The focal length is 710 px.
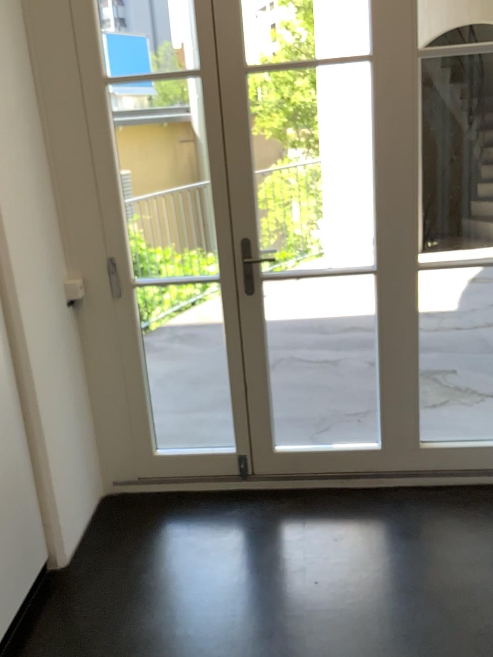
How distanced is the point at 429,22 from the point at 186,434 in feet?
6.27

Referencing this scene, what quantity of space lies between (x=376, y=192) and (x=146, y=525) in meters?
1.62

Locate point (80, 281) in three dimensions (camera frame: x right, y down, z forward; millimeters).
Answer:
(-681, -191, 2929)

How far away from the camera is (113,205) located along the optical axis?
287 centimetres

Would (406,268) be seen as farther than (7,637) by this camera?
Yes

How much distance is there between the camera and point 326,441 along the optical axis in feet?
11.0

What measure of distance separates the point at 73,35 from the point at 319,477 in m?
2.03

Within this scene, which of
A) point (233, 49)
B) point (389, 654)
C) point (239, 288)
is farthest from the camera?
point (239, 288)

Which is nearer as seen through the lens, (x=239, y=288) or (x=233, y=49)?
(x=233, y=49)

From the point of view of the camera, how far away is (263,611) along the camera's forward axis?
235 centimetres

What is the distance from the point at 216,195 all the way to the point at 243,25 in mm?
621

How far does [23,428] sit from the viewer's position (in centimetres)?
245

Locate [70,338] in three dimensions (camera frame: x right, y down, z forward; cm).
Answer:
(-72, 4, 293)

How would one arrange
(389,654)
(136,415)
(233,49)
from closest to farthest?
(389,654)
(233,49)
(136,415)

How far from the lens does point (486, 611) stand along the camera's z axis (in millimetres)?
2275

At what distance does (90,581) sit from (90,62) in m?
1.93

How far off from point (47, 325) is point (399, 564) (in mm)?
1541

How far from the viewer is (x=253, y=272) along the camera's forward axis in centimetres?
288

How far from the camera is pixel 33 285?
2531 mm

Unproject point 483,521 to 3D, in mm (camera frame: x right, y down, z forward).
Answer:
(921, 752, 2778)

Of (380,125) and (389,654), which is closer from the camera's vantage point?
(389,654)

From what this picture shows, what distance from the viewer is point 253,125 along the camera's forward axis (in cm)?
272

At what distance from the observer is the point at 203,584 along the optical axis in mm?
2515
